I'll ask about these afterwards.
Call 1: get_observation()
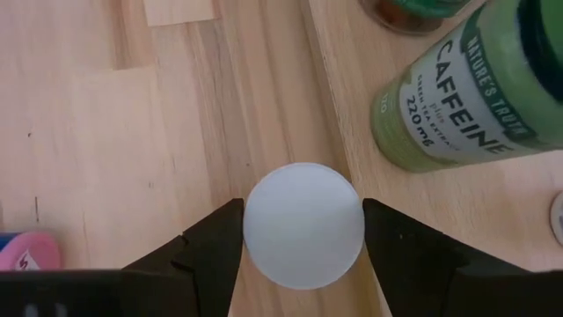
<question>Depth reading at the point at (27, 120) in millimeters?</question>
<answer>156 millimeters</answer>
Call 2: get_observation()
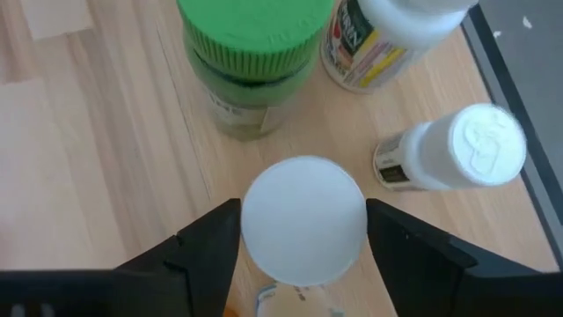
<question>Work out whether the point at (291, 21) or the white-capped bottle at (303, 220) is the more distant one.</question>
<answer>The white-capped bottle at (303, 220)</answer>
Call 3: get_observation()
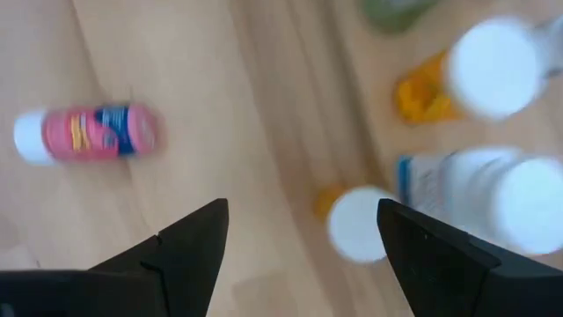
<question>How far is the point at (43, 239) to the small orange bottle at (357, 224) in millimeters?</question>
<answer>232 millimeters</answer>
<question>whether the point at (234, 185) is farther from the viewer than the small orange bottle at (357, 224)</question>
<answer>Yes</answer>
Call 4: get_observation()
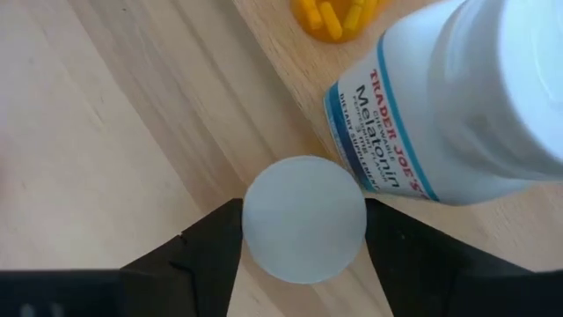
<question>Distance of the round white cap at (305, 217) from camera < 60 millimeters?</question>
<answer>No</answer>
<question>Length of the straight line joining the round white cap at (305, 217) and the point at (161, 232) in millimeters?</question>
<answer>94 millimeters</answer>
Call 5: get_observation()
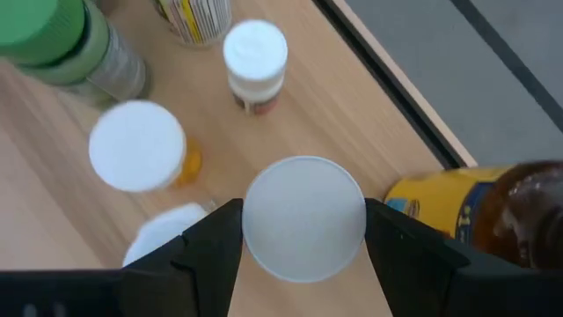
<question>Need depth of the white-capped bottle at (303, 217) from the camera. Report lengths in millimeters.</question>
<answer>100 millimeters</answer>
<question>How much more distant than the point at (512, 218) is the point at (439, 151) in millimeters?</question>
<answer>139 millimeters</answer>
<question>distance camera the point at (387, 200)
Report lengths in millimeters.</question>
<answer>196 millimeters</answer>
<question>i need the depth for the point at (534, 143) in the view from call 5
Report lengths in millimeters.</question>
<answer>1139 millimeters</answer>
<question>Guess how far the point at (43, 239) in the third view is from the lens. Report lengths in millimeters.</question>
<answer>215 millimeters</answer>
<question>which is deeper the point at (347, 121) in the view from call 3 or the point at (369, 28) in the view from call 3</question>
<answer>The point at (347, 121) in the view from call 3</answer>
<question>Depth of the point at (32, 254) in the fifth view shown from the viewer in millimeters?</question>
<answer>230 millimeters</answer>
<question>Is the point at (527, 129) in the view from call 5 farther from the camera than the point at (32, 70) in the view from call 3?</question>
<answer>Yes</answer>
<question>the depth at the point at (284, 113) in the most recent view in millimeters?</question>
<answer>213 millimeters</answer>
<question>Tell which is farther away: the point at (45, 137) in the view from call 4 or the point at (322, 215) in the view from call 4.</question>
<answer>The point at (45, 137) in the view from call 4</answer>
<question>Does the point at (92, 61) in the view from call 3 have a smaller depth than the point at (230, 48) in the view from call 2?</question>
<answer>No</answer>
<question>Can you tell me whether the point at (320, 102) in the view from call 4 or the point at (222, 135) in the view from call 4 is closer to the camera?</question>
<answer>The point at (320, 102) in the view from call 4</answer>
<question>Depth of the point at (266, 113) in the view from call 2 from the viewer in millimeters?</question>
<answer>117 millimeters</answer>
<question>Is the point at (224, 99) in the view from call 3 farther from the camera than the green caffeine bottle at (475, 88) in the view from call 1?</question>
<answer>Yes</answer>
